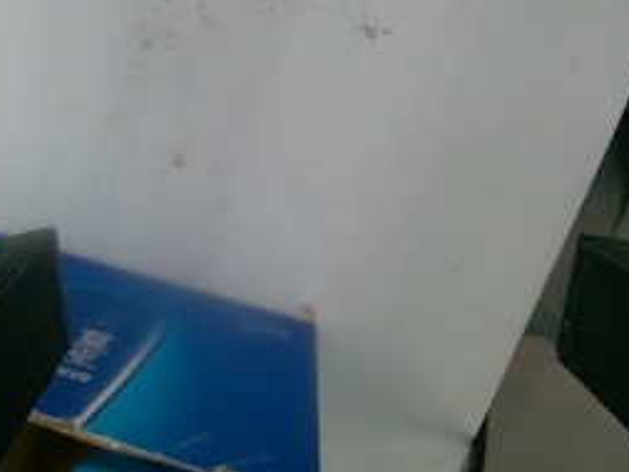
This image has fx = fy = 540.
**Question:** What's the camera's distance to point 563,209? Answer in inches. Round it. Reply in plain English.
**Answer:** Around 14 inches.

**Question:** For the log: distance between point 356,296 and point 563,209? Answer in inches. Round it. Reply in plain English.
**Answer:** Best guess: 6 inches.

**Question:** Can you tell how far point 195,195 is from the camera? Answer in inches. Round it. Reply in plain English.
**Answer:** Looks like 14 inches.

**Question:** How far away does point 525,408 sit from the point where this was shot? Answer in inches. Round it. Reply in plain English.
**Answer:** Roughly 48 inches from the viewpoint.

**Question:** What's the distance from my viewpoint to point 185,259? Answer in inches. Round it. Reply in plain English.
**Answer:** Its depth is about 14 inches.

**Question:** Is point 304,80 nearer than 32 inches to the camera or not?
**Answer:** yes

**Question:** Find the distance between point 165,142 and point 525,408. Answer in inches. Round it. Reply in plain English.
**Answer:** Around 44 inches, point to point.

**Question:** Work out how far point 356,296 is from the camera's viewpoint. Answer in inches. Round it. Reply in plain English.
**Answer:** 15 inches.

